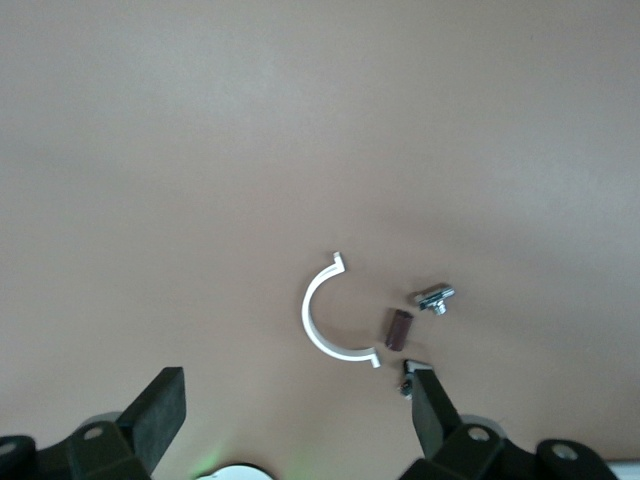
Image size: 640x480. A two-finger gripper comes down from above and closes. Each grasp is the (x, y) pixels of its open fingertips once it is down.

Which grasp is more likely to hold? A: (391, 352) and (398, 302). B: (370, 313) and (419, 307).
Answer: A

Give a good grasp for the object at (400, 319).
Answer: [[383, 324], [411, 332]]

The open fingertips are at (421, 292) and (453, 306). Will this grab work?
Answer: No

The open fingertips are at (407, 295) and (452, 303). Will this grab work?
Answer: Yes

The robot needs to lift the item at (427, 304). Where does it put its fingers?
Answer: [[430, 283], [440, 316]]

